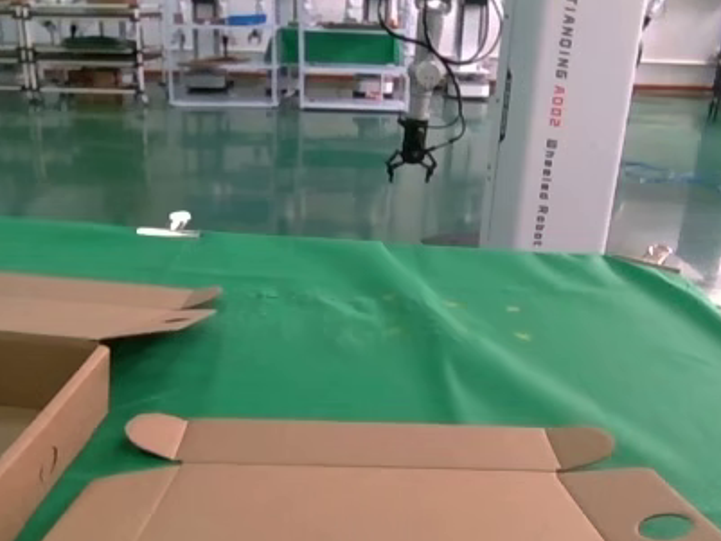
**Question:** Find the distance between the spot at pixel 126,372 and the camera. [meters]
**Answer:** 0.513

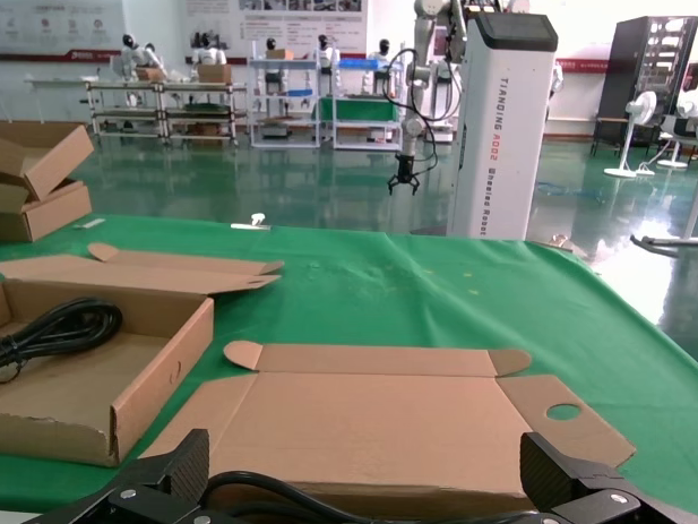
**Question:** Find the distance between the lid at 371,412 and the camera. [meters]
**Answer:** 0.350

